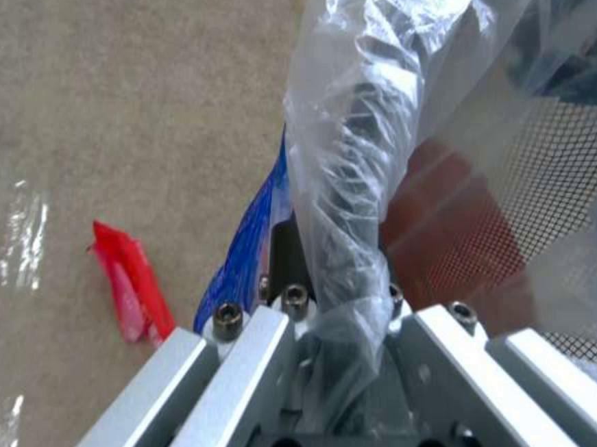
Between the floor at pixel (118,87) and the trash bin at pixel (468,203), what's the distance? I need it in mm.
approximately 582 millimeters
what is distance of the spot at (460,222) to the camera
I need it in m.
approximately 0.210 meters
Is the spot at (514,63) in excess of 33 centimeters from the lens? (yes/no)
no
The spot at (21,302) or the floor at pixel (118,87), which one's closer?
the spot at (21,302)
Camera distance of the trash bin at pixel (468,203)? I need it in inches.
approximately 8.1 inches
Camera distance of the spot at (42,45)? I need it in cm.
approximately 55.6 centimeters
